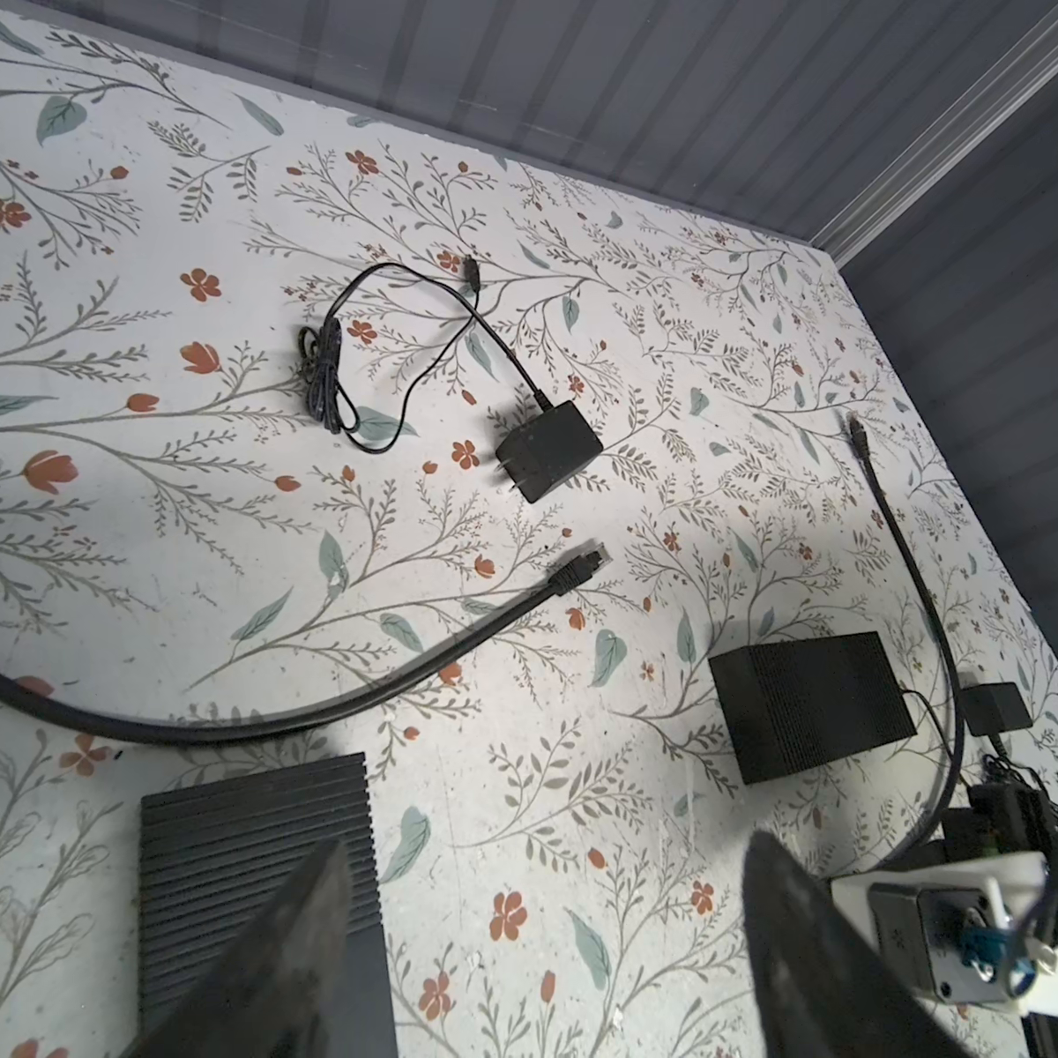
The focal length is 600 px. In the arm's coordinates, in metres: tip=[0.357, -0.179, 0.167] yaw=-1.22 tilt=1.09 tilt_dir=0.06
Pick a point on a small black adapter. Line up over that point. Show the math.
Small black adapter: pixel (547, 450)
Where the gripper would land: (328, 903)
Offset right in the image ≈ 0.073 m
Offset up in the image ≈ 0.195 m
Image right, in the arm's axes = (cos(yaw), sin(yaw)) = (cos(-1.22), sin(-1.22)) = (0.344, -0.939)
Image up, in the arm's axes = (-sin(yaw), cos(yaw)) = (0.939, 0.344)
Move = offset right × image right + offset up × image up = 0.073 × (0.344, -0.939) + 0.195 × (0.939, 0.344) = (0.208, -0.001) m
Target = tip + move = (0.357, -0.179) + (0.208, -0.001) = (0.565, -0.180) m
Distance to move = √(0.208² + (-0.001)²) = 0.208 m
Lined up to begin with (within 0.02 m)? 0.208 ≥ 0.02, so no
